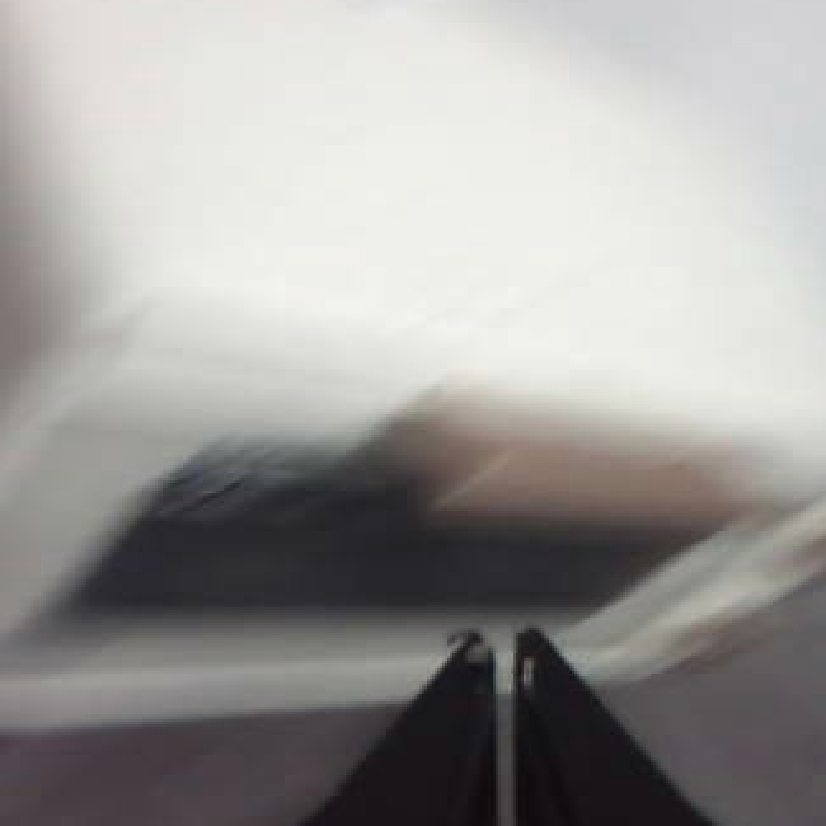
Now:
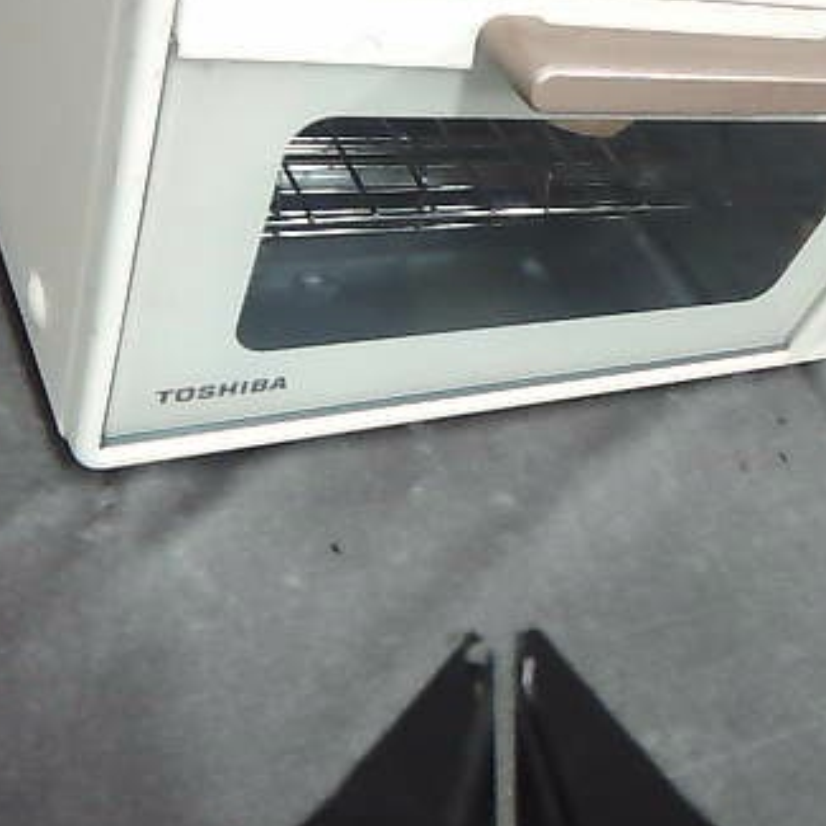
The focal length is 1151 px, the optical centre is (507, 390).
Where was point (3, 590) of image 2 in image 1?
out of view
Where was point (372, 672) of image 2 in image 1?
out of view
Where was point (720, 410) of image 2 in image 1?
hidden
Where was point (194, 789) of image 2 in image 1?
out of view
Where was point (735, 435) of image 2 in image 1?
hidden
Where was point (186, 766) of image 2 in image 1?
out of view
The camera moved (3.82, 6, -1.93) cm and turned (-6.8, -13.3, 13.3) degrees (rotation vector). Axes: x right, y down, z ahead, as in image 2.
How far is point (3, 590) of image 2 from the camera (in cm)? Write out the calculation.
Match in image 1: out of view, so can't triangulate
Estimated depth ≈ 34.1 cm
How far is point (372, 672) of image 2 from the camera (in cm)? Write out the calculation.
Match in image 1: out of view, so can't triangulate
Estimated depth ≈ 36.5 cm
